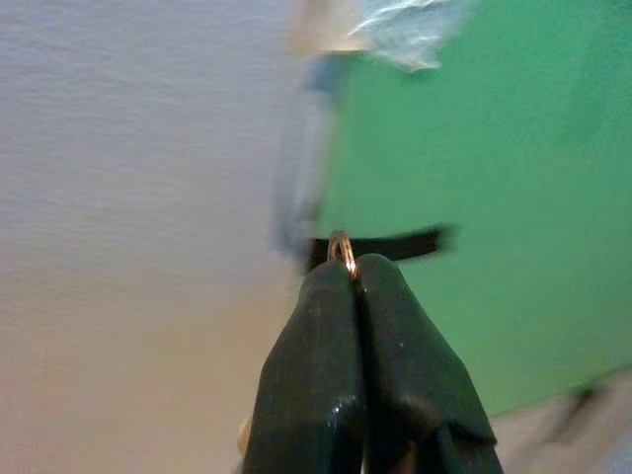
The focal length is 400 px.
Prompt: Compute the depth of the spot at (x=369, y=362) in camera coordinates. Use m. A rough figure will do. Reply in plain English.
Response: Somewhere near 0.06 m.

Prompt: Give me the range from the camera to the spot at (x=496, y=88). Use m. A rough figure will do. Reply in plain English.
Response: Roughly 0.15 m.

Prompt: Which has the lower depth value, the spot at (x=571, y=120) or the spot at (x=327, y=336)? Reply in plain English.
Response: the spot at (x=327, y=336)

Prompt: What margin of depth does the spot at (x=390, y=148) have over the spot at (x=465, y=379) (m)? A rough figure will do. Reply in plain English.
Response: It's 0.09 m deeper.

Prompt: Roughly how far is the spot at (x=576, y=35) from the spot at (x=496, y=88) in the actual scene (m)? A rough figure will do. Reply in plain English.
Response: Around 0.04 m, point to point.

Prompt: What is the depth value of the spot at (x=576, y=35) (m)? A rough figure will do. Reply in plain English.
Response: About 0.15 m from the camera.

